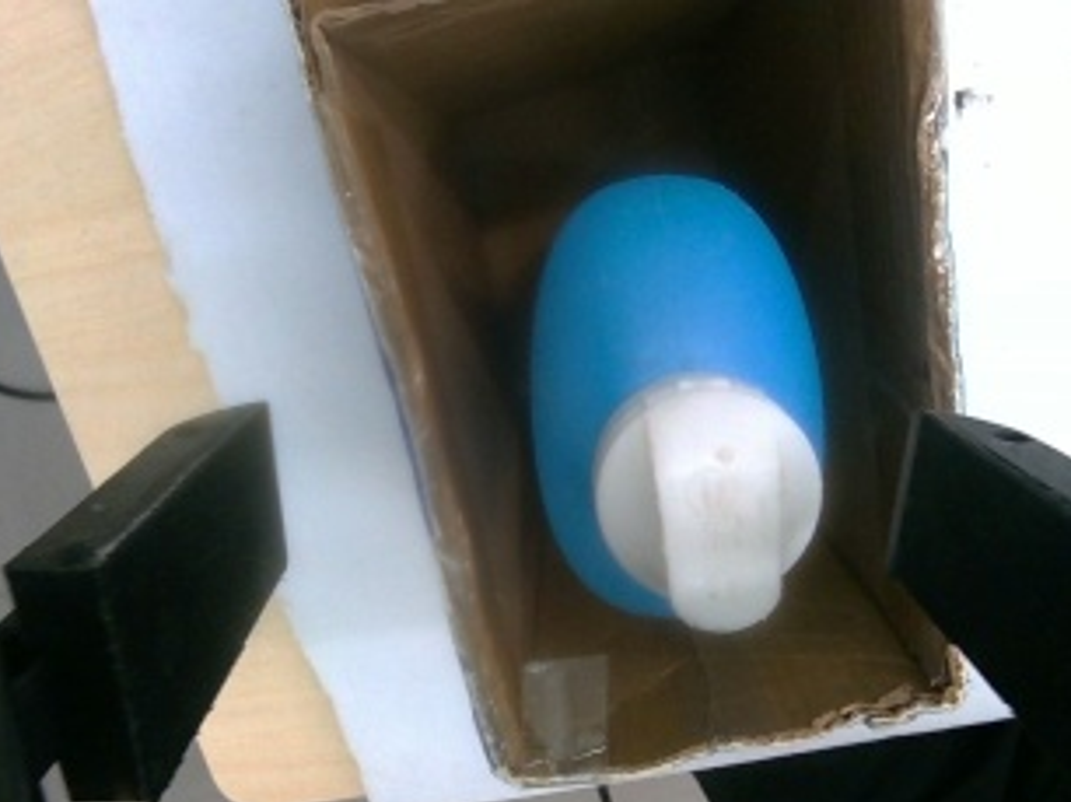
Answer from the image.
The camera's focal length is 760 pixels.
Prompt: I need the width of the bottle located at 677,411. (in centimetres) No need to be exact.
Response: It's about 5 cm across.

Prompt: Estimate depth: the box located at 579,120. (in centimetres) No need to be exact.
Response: About 27 cm.

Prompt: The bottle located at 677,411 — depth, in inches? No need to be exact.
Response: The depth is 4 in.

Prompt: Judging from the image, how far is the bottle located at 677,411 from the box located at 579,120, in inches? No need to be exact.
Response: That's roughly 8 in.

